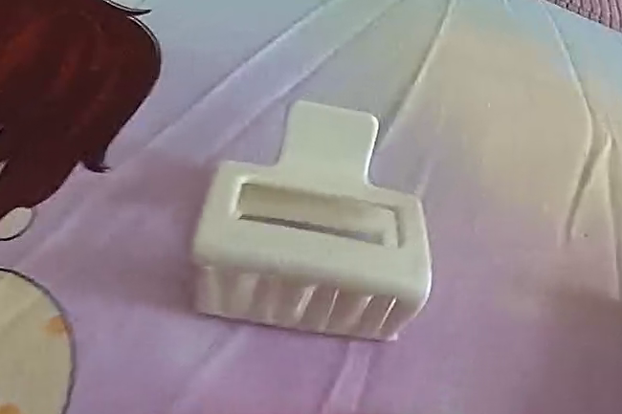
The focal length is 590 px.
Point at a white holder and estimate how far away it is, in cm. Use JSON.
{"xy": [297, 245], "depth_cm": 12.2}
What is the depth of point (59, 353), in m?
0.132
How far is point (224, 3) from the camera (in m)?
0.203
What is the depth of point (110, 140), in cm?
16.2
